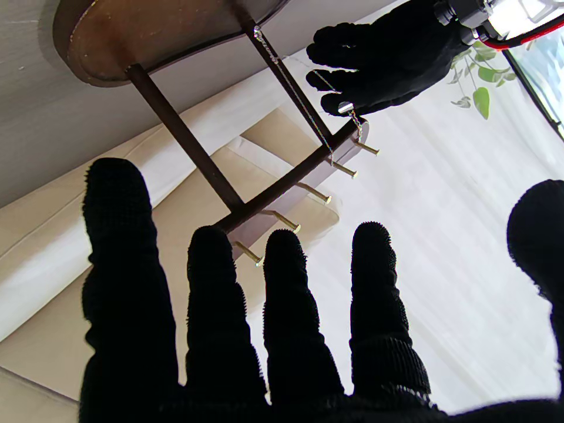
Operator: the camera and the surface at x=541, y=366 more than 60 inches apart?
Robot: no
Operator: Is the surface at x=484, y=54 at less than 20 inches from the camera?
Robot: no
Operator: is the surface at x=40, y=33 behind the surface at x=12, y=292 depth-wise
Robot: no
